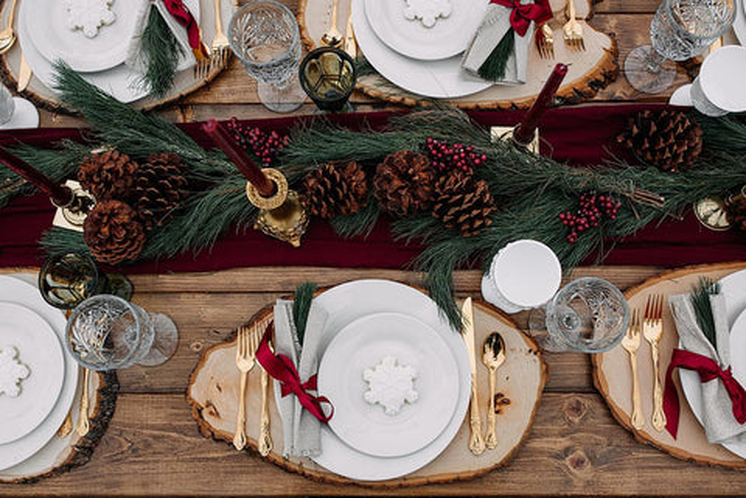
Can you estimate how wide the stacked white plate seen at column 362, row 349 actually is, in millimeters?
281 mm
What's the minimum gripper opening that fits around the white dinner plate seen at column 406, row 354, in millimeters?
202 mm
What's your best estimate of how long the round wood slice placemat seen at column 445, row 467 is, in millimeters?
504 mm
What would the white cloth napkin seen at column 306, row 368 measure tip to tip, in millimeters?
215 mm
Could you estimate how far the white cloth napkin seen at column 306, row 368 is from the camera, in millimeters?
1033 mm
